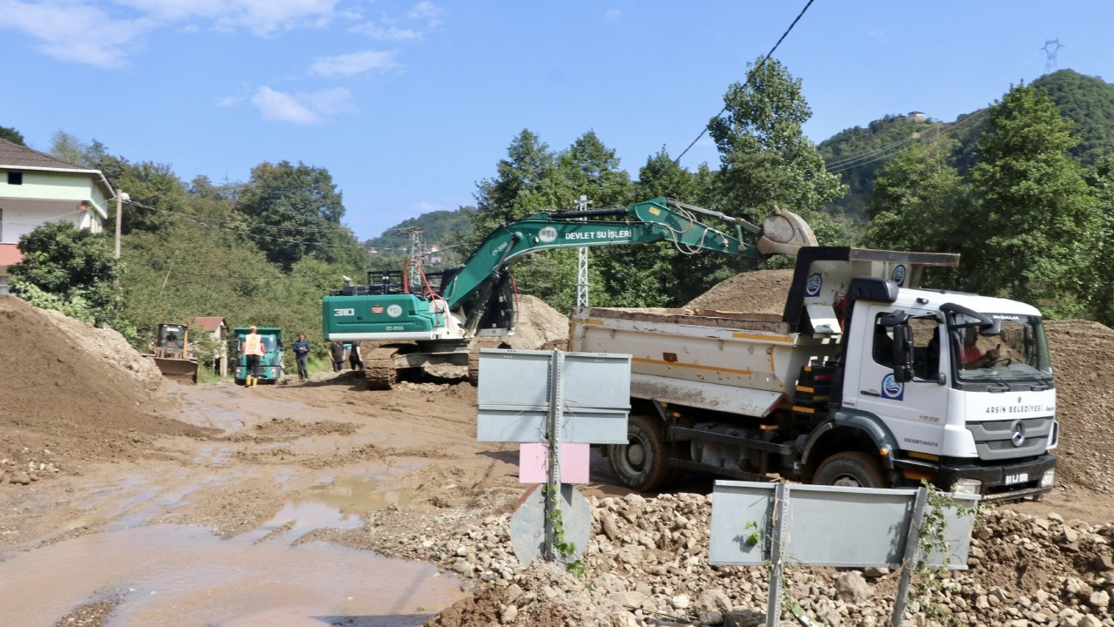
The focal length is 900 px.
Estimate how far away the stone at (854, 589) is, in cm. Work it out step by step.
Opposite edges: (835, 588), (872, 588)
Actual size: about 26.6 cm
Apparent size = 872 - 835 = 37 px
Depth = focal length * actual size / apparent size = 900 * 26.6 / 37 = 647.0 cm
